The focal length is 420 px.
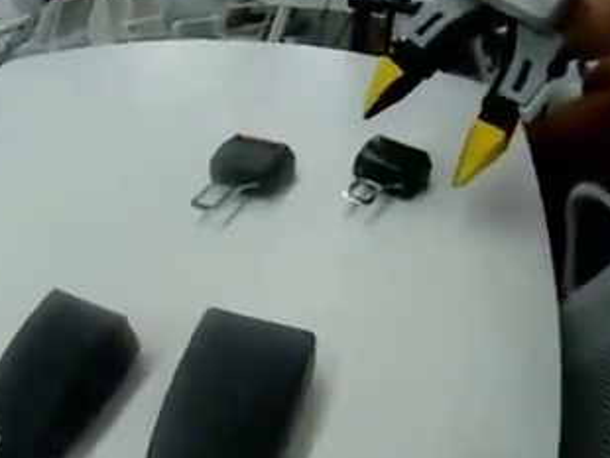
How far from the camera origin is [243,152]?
0.297m

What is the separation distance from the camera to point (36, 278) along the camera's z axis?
0.721ft

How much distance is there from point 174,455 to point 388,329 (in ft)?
0.411

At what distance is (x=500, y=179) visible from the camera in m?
0.353

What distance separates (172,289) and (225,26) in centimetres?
231.2

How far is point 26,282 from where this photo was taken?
0.216 meters

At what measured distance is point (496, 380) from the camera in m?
0.188

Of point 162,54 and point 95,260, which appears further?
point 162,54

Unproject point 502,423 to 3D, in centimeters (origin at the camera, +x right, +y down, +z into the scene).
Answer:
(9.8, 8.6, 16.9)

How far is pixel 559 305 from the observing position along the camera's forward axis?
0.244m

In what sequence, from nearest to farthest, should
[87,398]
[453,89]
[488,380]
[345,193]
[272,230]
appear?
[87,398]
[488,380]
[272,230]
[345,193]
[453,89]

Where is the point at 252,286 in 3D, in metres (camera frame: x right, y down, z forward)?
(-0.028, 0.031, 0.225)

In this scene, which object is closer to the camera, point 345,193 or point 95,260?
point 95,260

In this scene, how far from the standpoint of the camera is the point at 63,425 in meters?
0.136

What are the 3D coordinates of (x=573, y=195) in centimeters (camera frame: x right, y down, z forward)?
(46.4, -8.2, 62.0)

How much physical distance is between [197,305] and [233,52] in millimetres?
545

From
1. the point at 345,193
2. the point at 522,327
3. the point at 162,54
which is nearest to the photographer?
the point at 522,327

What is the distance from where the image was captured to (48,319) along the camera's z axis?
6.37 inches

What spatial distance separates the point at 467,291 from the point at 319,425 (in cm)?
12.4

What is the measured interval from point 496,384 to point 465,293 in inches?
2.41

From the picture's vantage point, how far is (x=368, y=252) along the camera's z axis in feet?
0.834

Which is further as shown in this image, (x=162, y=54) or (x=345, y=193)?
(x=162, y=54)

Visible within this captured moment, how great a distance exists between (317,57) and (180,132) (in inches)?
12.99
